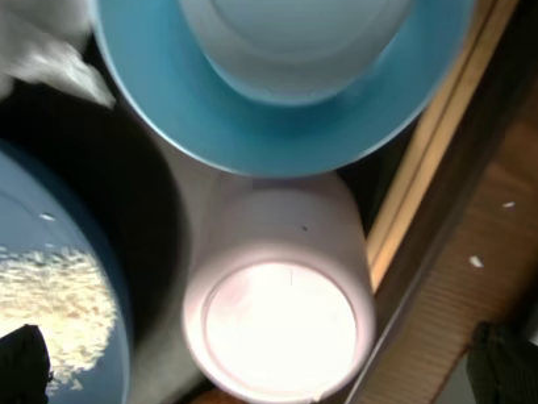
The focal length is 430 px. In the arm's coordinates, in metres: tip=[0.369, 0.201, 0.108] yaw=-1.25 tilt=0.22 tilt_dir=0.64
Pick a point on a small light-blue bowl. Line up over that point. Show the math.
Small light-blue bowl: at (257, 140)
Spot straight below the gripper: (256, 299)
Error right in the picture: about -0.003 m
Error up in the picture: about 0.043 m
Picture right, in the arm's axes = (cos(yaw), sin(yaw)) = (cos(-1.25), sin(-1.25)) = (0.315, -0.949)
Picture up, in the arm's axes = (-sin(yaw), cos(yaw)) = (0.949, 0.315)
Move = error right * picture right + error up * picture up = -0.003 * (0.315, -0.949) + 0.043 * (0.949, 0.315) = (0.040, 0.016) m
New position = tip + move = (0.369, 0.201) + (0.040, 0.016) = (0.409, 0.217) m
Length of the move = sqrt(0.040^2 + 0.016^2) = 0.043 m
Lined up to begin with (within 0.02 m)? 0.043 >= 0.02, so no
